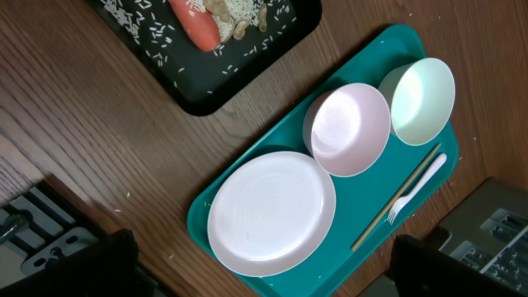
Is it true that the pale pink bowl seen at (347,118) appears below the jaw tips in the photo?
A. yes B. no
B

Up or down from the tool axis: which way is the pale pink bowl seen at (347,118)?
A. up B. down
B

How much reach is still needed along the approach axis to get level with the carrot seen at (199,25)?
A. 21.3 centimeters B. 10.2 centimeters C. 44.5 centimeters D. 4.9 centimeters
A

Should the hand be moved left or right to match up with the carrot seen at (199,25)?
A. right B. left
B

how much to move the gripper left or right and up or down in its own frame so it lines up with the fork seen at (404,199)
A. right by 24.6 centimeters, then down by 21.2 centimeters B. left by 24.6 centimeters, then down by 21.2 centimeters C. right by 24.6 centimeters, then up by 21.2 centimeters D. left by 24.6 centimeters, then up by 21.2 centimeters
A

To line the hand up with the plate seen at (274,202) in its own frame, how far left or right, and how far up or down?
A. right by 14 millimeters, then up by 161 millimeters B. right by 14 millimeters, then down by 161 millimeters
B

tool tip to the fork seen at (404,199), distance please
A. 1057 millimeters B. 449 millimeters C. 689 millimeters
B

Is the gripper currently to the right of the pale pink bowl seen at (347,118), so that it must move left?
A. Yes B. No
B

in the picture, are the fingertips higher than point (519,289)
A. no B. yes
B

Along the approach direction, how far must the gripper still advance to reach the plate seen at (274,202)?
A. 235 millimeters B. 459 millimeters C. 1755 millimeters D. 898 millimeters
A

